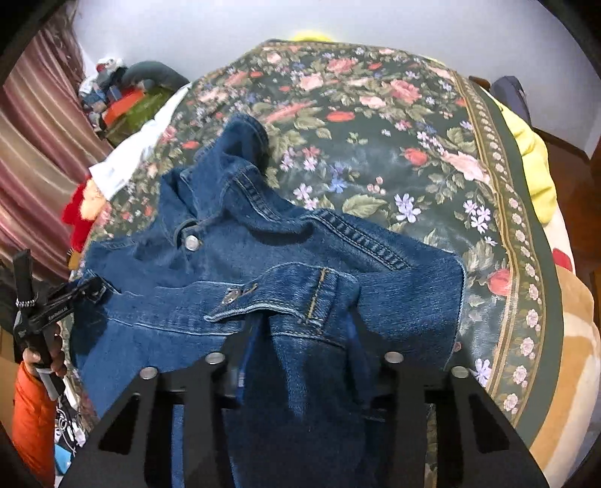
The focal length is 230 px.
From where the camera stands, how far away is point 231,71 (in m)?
0.446

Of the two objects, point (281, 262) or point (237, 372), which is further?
point (281, 262)

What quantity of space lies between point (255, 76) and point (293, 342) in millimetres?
536

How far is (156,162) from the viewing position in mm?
338

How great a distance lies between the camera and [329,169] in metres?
0.190

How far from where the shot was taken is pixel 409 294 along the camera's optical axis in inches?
4.28

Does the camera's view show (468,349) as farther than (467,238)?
No

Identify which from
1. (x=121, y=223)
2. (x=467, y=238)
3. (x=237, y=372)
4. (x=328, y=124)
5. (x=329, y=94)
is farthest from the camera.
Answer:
(x=121, y=223)

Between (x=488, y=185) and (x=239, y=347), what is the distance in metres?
0.222

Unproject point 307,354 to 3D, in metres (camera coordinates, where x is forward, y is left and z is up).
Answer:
(0.105, -0.002, -0.050)

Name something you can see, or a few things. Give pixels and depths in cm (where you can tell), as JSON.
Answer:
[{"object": "cover", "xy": [412, 150], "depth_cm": 17.1}, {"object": "jacket", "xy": [233, 262], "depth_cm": 18.5}, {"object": "tan plush", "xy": [570, 356]}]

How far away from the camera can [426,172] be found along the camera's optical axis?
163 millimetres

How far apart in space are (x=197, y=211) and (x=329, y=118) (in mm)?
172

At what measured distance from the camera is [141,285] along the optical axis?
9.77 inches

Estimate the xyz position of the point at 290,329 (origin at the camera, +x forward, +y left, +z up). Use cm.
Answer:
(11.0, 0.6, -3.8)

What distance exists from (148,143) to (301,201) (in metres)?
0.566

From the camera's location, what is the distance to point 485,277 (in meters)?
0.118

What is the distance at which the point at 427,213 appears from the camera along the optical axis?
0.502 ft
